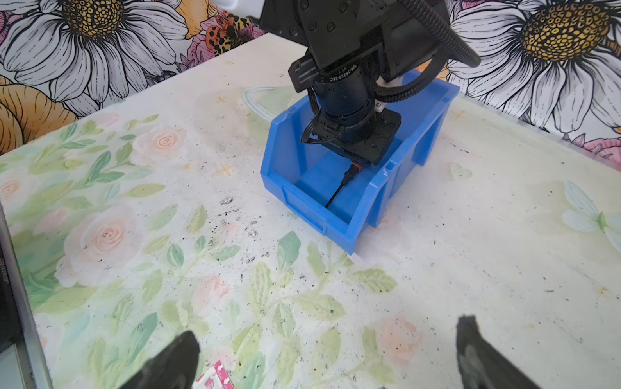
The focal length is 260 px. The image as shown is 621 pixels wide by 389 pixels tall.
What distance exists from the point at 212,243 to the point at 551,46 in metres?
0.583

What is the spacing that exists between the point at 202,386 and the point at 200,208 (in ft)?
0.683

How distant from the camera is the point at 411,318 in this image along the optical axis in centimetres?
28.6

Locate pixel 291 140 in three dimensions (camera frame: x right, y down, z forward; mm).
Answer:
(-23, -66, 350)

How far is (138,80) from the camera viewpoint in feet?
2.040

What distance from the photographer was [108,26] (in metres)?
0.539

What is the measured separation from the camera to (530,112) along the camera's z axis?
458mm

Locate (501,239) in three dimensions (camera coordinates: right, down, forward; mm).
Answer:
(254, 55, 330)

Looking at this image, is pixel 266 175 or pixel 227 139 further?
pixel 227 139

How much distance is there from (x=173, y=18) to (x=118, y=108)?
0.227m

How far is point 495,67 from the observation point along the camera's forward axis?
0.463m

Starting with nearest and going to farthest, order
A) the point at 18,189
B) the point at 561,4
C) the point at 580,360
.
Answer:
the point at 580,360 → the point at 561,4 → the point at 18,189

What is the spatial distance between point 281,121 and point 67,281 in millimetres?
325

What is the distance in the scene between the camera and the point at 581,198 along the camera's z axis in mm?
353

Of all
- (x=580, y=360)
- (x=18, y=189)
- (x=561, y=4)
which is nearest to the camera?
(x=580, y=360)

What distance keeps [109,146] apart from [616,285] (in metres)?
0.760

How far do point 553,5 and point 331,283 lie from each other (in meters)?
0.495

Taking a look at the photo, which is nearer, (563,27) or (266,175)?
(266,175)

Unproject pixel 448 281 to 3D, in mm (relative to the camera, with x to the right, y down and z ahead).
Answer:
(167, 98, 305)

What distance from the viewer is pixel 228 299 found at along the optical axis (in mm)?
316

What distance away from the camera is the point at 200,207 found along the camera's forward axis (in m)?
0.395

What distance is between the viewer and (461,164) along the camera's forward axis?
0.404 metres

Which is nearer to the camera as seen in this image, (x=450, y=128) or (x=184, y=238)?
(x=184, y=238)
